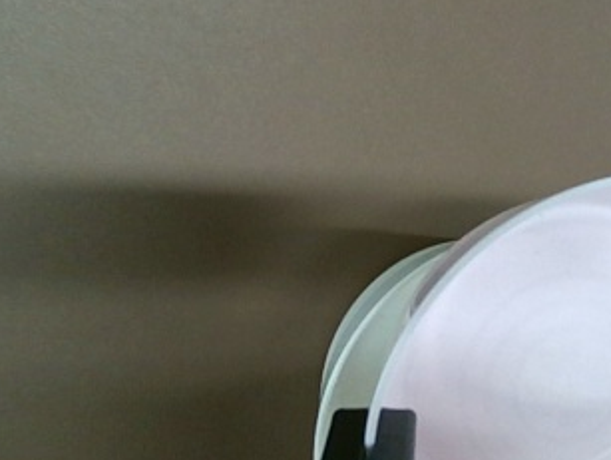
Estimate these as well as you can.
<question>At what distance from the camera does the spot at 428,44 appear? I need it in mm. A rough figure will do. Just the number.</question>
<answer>245</answer>
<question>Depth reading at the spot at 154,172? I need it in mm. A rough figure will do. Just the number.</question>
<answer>237</answer>
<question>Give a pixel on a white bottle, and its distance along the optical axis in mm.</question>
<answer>Not in frame.</answer>
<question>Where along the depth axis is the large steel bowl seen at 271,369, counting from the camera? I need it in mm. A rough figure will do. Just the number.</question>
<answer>Not in frame.</answer>
